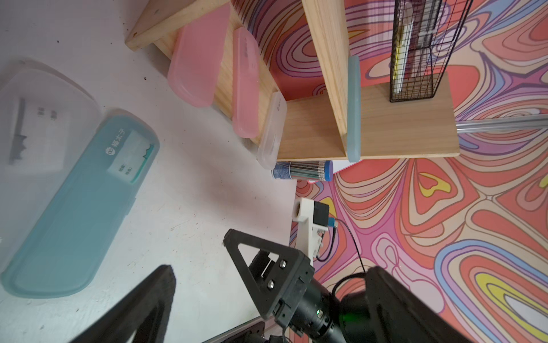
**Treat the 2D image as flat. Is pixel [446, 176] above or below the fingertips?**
above

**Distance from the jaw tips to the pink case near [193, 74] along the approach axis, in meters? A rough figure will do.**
0.26 meters

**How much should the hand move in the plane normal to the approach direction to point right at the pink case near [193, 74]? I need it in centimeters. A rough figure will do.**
left: 13 centimeters / up: 8 centimeters

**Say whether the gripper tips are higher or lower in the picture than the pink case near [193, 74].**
lower

